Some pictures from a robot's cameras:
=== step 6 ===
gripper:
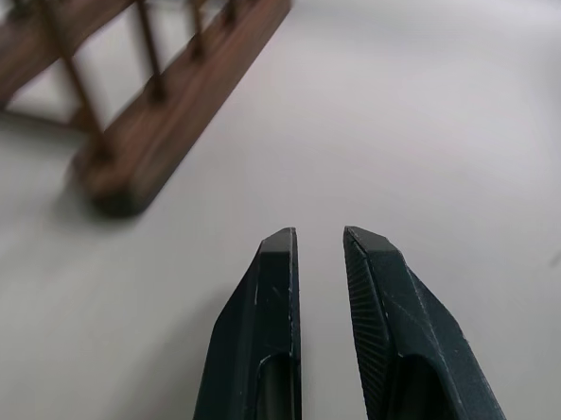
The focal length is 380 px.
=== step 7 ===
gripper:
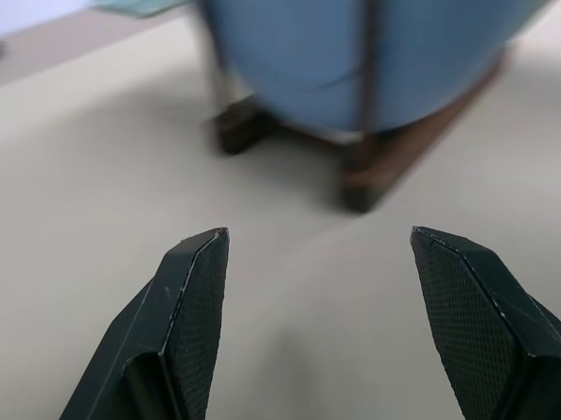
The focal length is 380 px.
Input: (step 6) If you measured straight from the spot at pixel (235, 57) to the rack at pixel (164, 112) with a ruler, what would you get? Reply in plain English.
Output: The 3D distance between the spot at pixel (235, 57) and the rack at pixel (164, 112) comes to 5.9 centimetres.
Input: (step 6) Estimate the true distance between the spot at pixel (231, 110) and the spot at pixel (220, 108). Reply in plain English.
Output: Taking depth into account, the spot at pixel (231, 110) and the spot at pixel (220, 108) are 0.6 centimetres apart.
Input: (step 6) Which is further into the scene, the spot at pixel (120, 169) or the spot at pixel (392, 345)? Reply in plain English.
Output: Ranking the spot at pixel (120, 169) and the spot at pixel (392, 345) by depth, the farther comes out as the spot at pixel (120, 169).
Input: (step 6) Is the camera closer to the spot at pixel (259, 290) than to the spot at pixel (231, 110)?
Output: yes
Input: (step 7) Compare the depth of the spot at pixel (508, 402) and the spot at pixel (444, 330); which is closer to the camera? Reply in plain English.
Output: Between the spot at pixel (508, 402) and the spot at pixel (444, 330), the one closer to the camera is the spot at pixel (508, 402).
